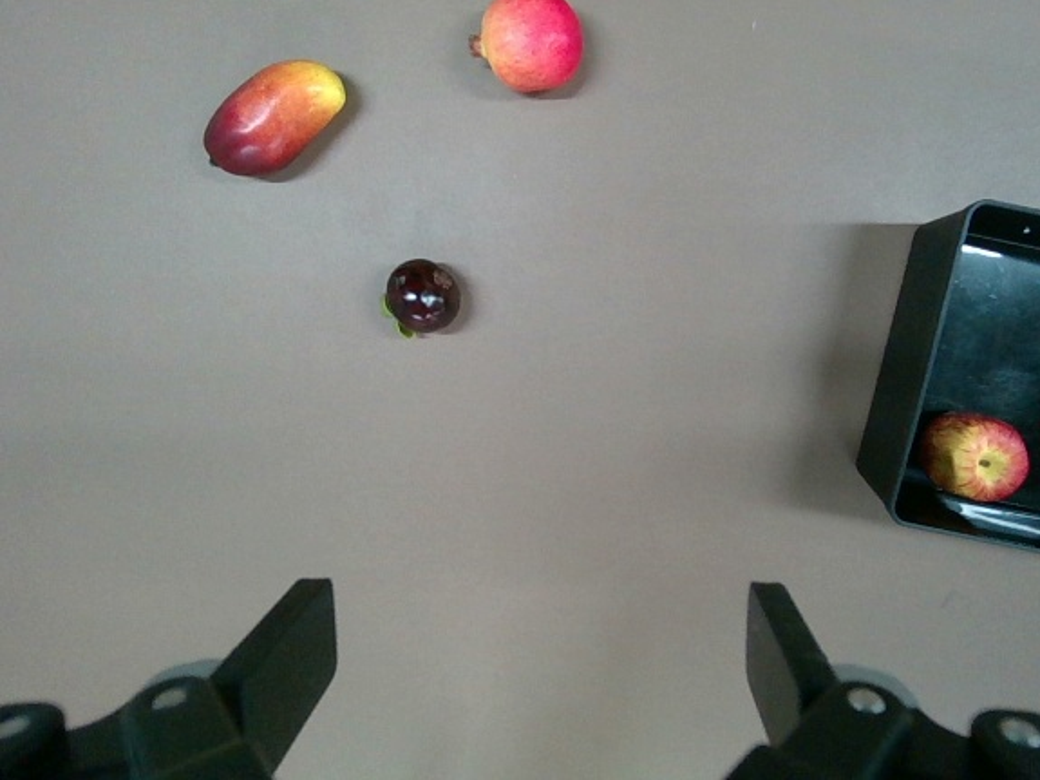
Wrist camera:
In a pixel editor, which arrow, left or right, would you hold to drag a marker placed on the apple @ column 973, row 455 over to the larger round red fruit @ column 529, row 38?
Left.
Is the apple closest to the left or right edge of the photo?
Right.
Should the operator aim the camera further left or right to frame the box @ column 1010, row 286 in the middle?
Right.
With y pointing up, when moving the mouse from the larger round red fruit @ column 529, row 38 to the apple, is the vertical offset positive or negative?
Negative.
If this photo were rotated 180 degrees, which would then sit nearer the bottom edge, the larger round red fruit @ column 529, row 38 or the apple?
The larger round red fruit.
